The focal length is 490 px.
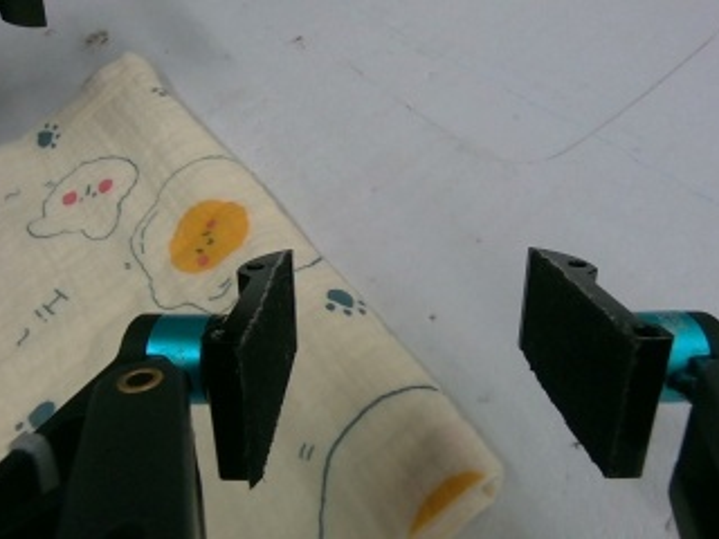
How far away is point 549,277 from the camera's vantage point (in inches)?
3.61

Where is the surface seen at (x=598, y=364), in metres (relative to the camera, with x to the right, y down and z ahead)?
(0.037, 0.015, 0.076)

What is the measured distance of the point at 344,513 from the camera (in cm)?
12.3

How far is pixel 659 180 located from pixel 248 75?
0.208 metres

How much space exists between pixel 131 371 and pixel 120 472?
0.76 inches

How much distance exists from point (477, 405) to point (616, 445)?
0.253ft

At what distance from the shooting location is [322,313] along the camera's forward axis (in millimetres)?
158

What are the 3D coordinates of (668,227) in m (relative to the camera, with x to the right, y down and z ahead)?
(0.106, -0.014, 0.168)

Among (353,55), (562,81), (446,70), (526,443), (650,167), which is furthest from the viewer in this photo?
(353,55)

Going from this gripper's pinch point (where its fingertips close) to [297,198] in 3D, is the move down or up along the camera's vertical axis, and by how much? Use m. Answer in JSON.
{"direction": "up", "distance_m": 0.037}

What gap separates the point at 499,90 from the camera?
22.2cm

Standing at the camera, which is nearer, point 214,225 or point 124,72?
point 214,225

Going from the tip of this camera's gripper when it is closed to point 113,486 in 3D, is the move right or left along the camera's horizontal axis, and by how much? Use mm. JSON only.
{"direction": "left", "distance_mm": 34}

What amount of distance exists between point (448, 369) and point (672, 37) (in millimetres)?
187

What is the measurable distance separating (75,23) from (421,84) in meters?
0.276

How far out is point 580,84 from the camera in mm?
213

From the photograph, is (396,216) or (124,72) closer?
(396,216)

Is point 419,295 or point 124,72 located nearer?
point 419,295

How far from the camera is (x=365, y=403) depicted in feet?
0.450

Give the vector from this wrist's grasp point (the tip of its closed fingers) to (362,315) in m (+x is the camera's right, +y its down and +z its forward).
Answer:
(-0.008, 0.009, 0.047)

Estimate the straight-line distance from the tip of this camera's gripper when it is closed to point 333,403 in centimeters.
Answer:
4.5

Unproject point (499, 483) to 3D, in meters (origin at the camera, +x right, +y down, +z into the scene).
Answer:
(0.037, 0.057, 0.130)

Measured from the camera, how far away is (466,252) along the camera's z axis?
17.9 cm

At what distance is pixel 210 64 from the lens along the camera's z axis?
0.930 ft

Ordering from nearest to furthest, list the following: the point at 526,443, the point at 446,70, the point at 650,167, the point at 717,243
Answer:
1. the point at 526,443
2. the point at 717,243
3. the point at 650,167
4. the point at 446,70

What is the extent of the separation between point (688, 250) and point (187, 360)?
0.163 meters

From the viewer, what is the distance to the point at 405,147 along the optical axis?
0.214 metres
